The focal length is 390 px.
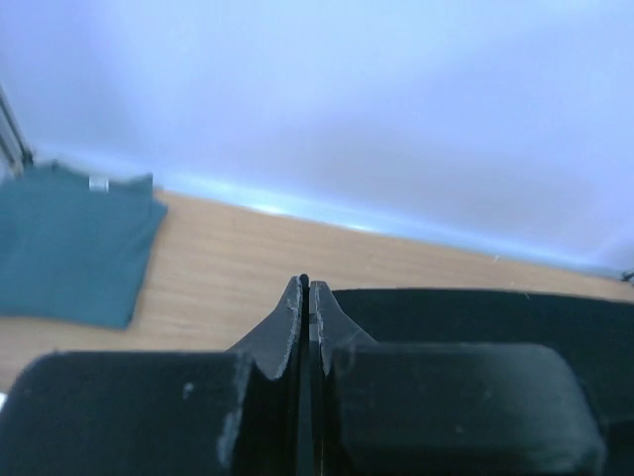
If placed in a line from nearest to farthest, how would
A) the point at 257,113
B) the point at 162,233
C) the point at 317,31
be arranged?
1. the point at 317,31
2. the point at 257,113
3. the point at 162,233

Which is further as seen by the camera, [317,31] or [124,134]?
[124,134]

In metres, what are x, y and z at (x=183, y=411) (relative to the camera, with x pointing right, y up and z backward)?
(-0.011, -0.014, -0.031)

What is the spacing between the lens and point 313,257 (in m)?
0.623

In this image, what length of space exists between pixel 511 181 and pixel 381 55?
31.1 centimetres

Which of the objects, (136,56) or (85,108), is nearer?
(136,56)

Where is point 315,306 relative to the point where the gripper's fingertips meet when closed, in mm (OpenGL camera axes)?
(3, -2, 33)

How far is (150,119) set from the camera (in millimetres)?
539

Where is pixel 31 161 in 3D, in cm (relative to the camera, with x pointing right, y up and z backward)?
(-44.4, 12.2, -59.6)

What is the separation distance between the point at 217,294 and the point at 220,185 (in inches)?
7.50

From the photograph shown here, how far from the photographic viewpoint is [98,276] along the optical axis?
1.570 feet

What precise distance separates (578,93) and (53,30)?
2.072 ft

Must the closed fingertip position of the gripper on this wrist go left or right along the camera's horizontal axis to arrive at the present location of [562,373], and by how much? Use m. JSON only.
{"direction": "right", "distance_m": 0.025}

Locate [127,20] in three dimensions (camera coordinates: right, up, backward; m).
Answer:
(-0.212, 0.244, -0.427)

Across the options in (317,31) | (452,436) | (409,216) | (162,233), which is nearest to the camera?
(452,436)

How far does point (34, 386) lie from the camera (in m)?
0.032

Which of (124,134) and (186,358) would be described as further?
(124,134)

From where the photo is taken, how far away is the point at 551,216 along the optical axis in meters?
0.685

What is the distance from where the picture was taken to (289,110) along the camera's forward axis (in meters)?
0.519

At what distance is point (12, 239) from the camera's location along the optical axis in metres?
0.463

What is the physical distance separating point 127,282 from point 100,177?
204 mm

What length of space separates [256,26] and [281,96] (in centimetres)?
9.2

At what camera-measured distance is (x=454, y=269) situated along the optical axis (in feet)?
2.271

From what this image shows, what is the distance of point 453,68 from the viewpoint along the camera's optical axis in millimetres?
461

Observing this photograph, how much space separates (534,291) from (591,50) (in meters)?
0.432

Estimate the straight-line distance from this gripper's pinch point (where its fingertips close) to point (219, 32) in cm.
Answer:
39.6

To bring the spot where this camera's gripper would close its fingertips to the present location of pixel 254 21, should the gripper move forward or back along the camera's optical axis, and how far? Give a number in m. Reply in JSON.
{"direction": "forward", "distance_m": 0.274}
